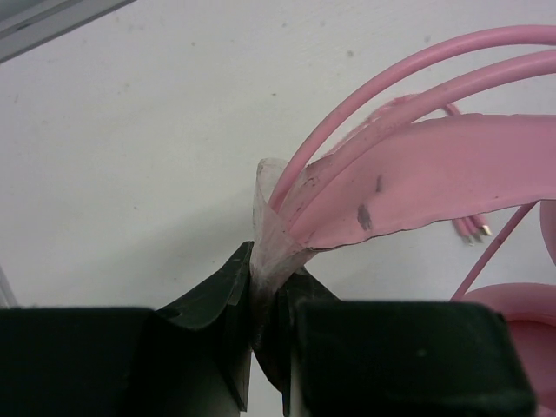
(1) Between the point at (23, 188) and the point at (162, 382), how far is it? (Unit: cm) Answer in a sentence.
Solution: Measured point to point, the point at (162, 382) and the point at (23, 188) are 43.5 centimetres apart.
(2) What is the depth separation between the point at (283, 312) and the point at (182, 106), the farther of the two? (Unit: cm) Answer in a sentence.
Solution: Along the optical axis, the point at (182, 106) is offset behind the point at (283, 312) by 30.2 centimetres.
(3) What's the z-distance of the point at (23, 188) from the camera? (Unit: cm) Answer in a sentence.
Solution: The z-distance from the camera to the point at (23, 188) is 38.3 centimetres.
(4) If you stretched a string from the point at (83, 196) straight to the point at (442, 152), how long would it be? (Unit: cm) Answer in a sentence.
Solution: From the point at (83, 196) to the point at (442, 152) it is 38.9 centimetres.
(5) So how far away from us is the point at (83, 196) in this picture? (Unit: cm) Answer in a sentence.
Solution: Judging by eye, the point at (83, 196) is 38.3 centimetres from the camera.
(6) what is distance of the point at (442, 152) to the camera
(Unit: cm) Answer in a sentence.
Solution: Judging by eye, the point at (442, 152) is 9.5 centimetres from the camera.
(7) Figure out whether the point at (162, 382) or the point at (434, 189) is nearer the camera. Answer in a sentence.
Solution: From the camera's viewpoint, the closer of the point at (434, 189) and the point at (162, 382) is the point at (162, 382).
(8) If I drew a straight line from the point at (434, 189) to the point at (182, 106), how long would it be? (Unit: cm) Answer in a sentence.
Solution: The real-world distance between the point at (434, 189) and the point at (182, 106) is approximately 34.4 centimetres.
